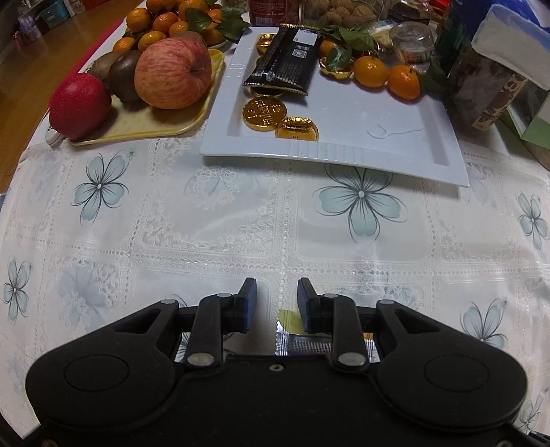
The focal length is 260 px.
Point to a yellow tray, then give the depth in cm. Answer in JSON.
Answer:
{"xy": [138, 127], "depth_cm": 23.4}

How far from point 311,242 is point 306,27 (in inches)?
10.87

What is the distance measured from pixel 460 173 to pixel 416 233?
79 millimetres

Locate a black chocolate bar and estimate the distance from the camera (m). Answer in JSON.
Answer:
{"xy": [285, 62], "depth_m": 0.230}

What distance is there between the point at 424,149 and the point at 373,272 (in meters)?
0.140

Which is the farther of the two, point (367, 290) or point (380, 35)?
point (380, 35)

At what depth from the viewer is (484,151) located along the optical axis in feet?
0.748

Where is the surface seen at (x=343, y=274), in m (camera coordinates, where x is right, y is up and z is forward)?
(0.050, -0.037, 0.186)

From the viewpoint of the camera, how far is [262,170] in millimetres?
214

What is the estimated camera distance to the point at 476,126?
22.0cm

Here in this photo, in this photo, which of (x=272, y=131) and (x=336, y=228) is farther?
(x=272, y=131)

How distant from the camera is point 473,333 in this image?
0.165 meters

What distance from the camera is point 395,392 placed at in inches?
1.75

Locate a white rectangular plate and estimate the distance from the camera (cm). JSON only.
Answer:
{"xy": [395, 151], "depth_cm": 21.9}

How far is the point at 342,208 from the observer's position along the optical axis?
0.667 ft

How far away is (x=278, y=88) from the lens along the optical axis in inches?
9.31

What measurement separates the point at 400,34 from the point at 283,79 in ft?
0.512

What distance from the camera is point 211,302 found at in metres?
0.097

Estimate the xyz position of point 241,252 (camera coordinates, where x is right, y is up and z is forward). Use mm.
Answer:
(-28, -21, 192)
